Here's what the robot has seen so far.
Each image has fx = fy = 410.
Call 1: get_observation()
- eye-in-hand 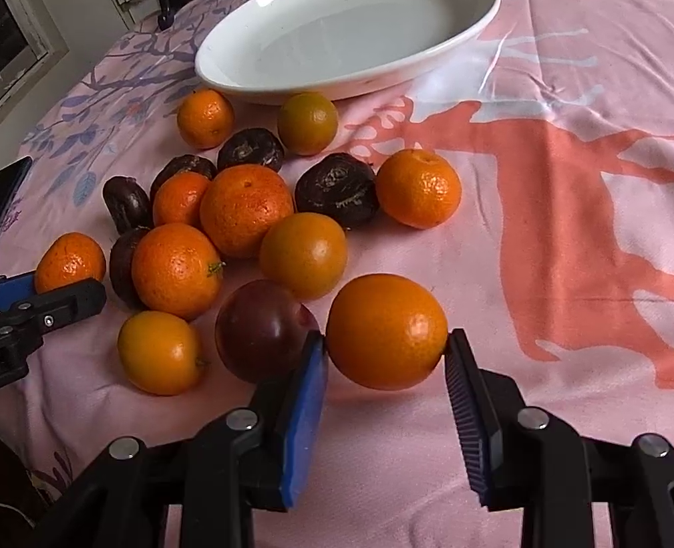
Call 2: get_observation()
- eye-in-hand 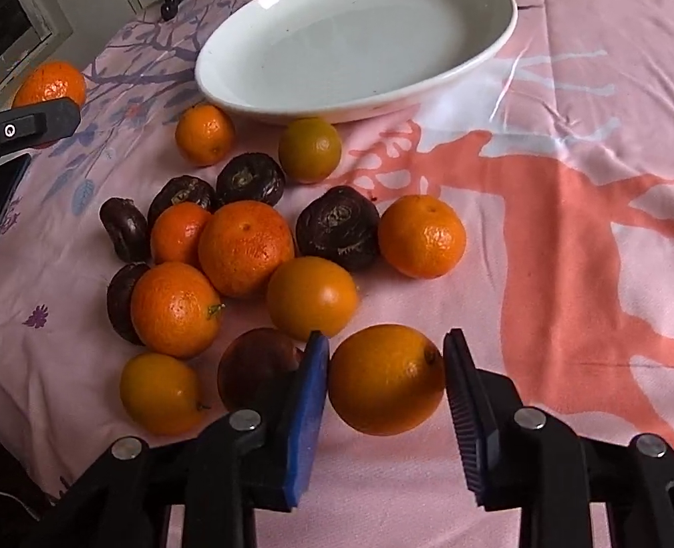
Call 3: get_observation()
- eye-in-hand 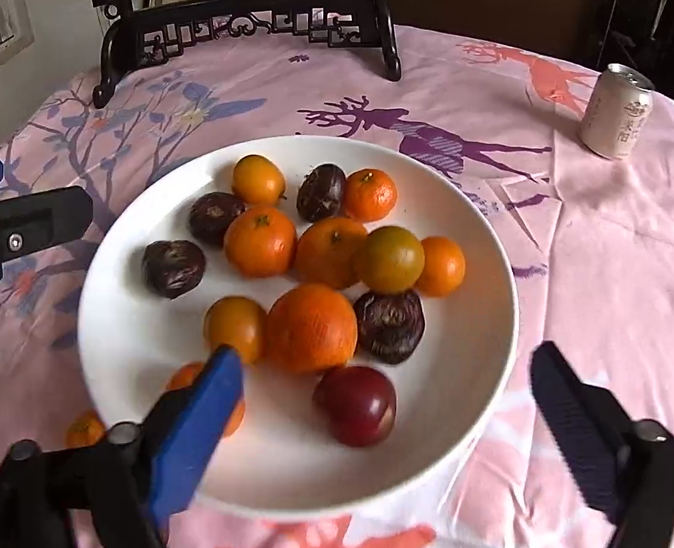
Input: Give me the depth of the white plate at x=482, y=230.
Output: around 24.3 centimeters
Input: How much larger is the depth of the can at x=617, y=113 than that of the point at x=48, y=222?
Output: around 19.7 centimeters
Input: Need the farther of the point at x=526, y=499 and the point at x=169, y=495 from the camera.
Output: the point at x=526, y=499
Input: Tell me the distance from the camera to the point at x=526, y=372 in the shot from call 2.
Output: around 14.9 centimeters
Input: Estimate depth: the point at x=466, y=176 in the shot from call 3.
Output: around 31.2 centimeters
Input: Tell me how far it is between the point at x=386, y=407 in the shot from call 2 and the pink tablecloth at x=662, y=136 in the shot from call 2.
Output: around 22.3 centimeters
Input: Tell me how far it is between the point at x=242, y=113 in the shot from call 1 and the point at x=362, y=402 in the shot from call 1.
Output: around 22.9 centimeters
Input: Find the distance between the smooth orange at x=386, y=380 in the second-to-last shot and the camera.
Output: around 11.4 centimeters
